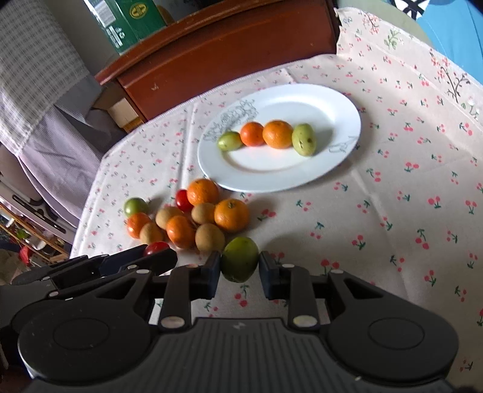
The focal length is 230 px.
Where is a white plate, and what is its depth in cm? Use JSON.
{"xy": [264, 168], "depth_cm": 24.0}
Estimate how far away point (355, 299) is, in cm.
6.3
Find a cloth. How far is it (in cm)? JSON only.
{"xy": [395, 217], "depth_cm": 15.5}
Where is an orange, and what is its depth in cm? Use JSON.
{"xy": [277, 131], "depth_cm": 22.9}
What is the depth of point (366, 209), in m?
0.171
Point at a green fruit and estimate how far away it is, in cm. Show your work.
Pixel: (240, 253)
Endpoints: (236, 282), (242, 237)
Apparent span = √((242 - 236)² + (282 - 237)²) = 45 px
Physical span ≈ 2.9 cm
Depth = focal length · physical span / apparent span = 230 · 2.9 / 45 = 14.8 cm
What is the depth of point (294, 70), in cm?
35.2
